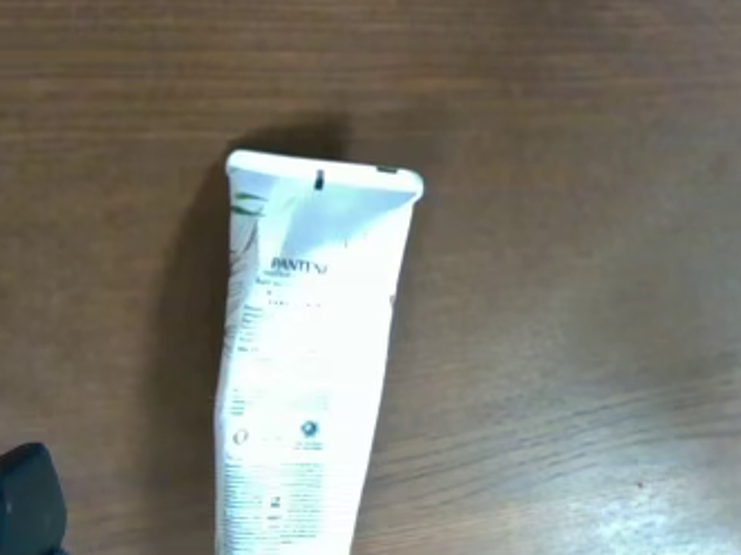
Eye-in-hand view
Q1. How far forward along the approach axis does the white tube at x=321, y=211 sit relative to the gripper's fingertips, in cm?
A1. 17.3 centimetres

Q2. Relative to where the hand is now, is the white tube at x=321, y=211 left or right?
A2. left

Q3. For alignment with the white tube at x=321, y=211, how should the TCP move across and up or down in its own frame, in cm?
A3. left by 3.7 centimetres, down by 4.2 centimetres

